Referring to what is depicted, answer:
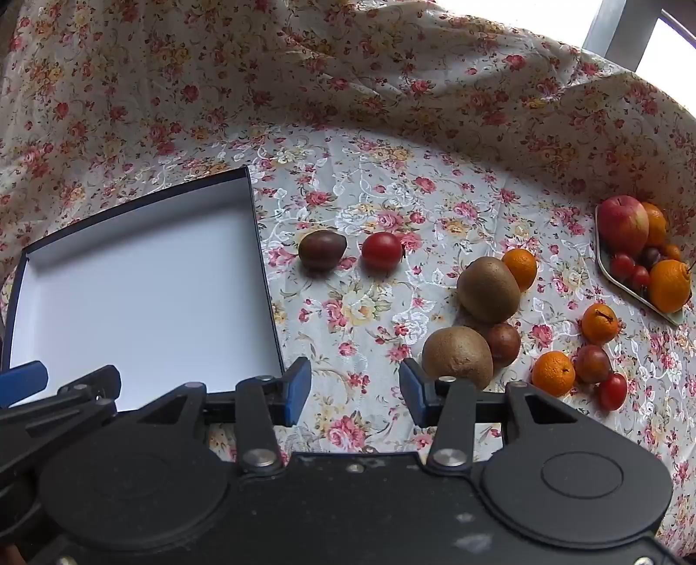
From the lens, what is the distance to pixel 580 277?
30.7cm

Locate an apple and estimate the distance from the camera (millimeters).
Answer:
[623,224], 283 millimeters

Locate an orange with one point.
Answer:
(520, 267)

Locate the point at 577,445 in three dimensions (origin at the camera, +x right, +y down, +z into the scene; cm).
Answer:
(4.8, 3.5, 5.2)

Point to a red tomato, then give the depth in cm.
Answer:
(382, 251), 27.9 cm

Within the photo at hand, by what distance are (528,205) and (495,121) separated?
0.118 meters

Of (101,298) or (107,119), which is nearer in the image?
(101,298)

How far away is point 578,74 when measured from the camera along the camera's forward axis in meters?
0.272

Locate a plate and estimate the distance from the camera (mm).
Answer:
[603,261], 315 mm

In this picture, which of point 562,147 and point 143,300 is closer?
point 143,300

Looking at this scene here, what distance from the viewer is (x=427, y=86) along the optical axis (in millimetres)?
349

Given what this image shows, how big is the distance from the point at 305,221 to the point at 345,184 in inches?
2.70

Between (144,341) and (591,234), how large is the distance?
51.4 centimetres

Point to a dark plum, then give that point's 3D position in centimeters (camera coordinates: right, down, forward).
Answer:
[322,250], at (-3.0, -2.9, 27.5)

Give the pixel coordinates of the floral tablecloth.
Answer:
(374, 144)

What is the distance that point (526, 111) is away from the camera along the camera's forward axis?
0.325 meters

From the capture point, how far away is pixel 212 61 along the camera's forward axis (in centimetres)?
34.3

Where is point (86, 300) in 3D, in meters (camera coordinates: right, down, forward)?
(-0.285, 0.017, 0.253)

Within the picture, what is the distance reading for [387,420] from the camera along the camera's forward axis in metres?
0.228

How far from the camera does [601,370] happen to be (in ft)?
0.734

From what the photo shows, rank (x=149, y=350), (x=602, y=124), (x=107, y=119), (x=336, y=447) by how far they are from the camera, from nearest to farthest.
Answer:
(x=336, y=447), (x=149, y=350), (x=602, y=124), (x=107, y=119)

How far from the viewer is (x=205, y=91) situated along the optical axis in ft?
1.204

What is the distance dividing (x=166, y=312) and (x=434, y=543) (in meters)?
0.285
